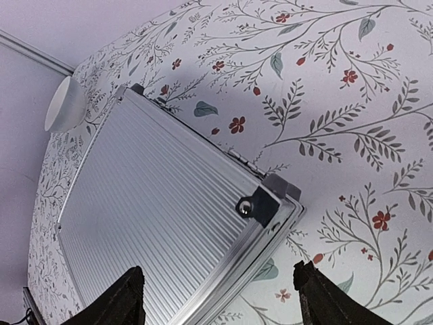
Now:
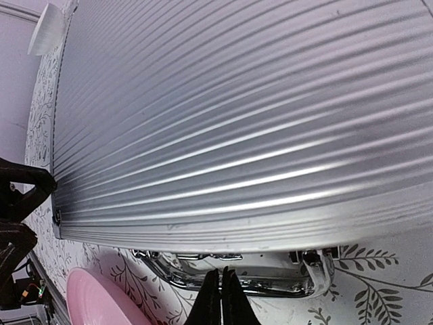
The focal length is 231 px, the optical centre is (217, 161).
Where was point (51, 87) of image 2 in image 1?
[69, 174]
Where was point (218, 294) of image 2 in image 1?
on the gripper
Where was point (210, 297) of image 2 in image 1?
on the gripper
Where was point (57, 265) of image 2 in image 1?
out of view
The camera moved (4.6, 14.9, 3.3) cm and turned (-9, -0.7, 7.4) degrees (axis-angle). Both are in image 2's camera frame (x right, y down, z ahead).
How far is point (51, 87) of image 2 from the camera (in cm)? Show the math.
Match in image 1: (69, 174)
Lens distortion: too large to triangulate
Depth by eye: about 36.2 cm
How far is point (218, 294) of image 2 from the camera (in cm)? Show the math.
Match in image 1: it moves with the camera, so can't triangulate
Depth by eye: about 7.2 cm
